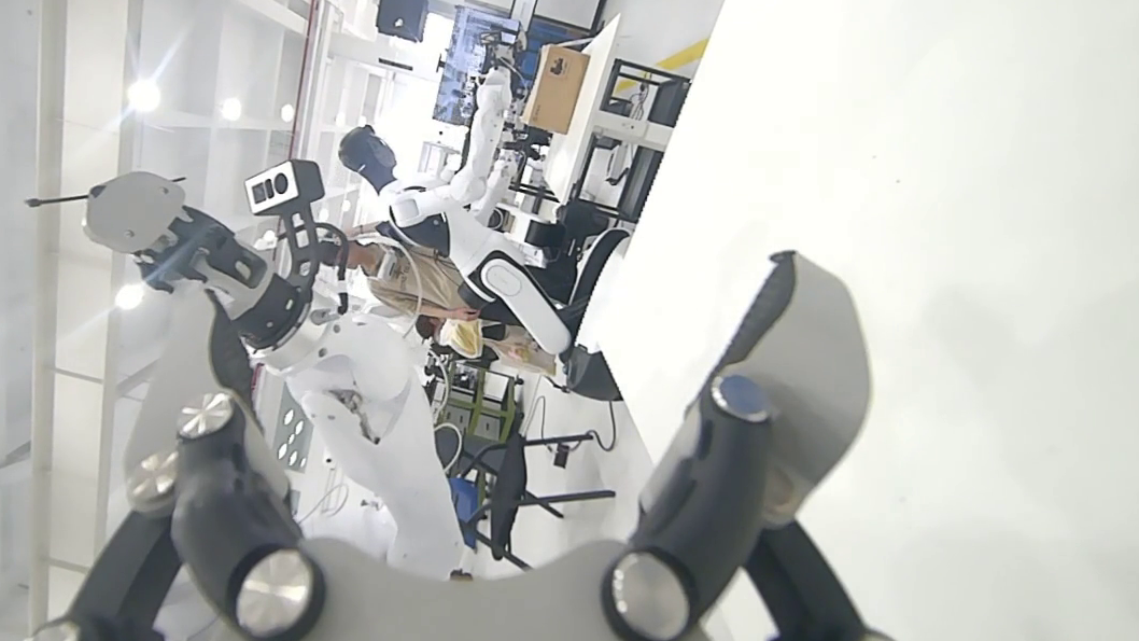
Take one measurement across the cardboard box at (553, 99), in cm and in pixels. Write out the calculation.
Physical size ≈ 29.6 cm
Endpoints: (546, 129), (566, 49)
Size in pixels = √((566 − 546)² + (129 − 49)²) = 82 px
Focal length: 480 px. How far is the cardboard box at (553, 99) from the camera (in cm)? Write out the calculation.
Depth = focal length × physical size ÷ size in pixels = 480 × 29.6 ÷ 82 = 173.3 cm
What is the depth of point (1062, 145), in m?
0.184
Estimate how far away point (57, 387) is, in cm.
359.0
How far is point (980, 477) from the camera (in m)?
0.186
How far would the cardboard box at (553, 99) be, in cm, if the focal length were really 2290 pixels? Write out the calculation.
Depth = focal length × physical size ÷ size in pixels = 2290 × 29.6 ÷ 82 = 826.6 cm
